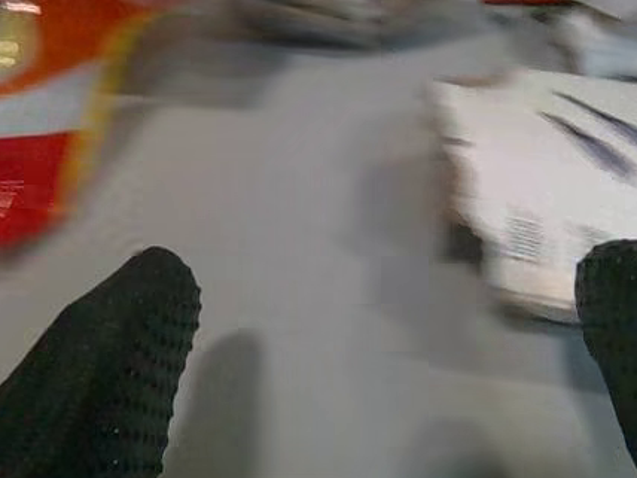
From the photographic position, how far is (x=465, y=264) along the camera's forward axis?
0.517 feet

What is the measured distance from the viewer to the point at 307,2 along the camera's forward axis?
0.246m

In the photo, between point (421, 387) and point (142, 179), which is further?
point (142, 179)

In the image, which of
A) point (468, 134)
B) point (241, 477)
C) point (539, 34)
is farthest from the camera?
point (539, 34)

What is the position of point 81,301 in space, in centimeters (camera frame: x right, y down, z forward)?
(-3.1, 0.8, 7.9)

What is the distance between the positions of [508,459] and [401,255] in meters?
0.061

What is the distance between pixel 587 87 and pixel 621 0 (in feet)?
0.258

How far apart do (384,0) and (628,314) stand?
0.206 meters

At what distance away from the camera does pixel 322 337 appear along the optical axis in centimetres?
13.6

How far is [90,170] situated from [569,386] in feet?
0.496

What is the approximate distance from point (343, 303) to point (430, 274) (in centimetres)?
2.5

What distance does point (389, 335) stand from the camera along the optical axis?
0.137 meters

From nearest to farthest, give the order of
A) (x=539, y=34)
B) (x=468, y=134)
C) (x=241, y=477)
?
(x=241, y=477) < (x=468, y=134) < (x=539, y=34)

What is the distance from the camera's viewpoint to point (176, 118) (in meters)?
0.220

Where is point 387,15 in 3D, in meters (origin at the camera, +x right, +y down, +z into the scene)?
(0.030, -0.097, 0.260)

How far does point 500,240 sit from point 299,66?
0.157 meters

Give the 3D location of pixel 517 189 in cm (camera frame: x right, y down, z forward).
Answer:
(4.6, -1.1, 13.8)

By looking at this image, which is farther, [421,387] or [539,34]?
[539,34]

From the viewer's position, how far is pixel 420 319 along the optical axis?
0.141 meters

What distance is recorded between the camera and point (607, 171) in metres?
0.146

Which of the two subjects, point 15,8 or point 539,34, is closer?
point 15,8

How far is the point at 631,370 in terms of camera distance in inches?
3.27

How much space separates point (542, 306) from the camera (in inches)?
4.69
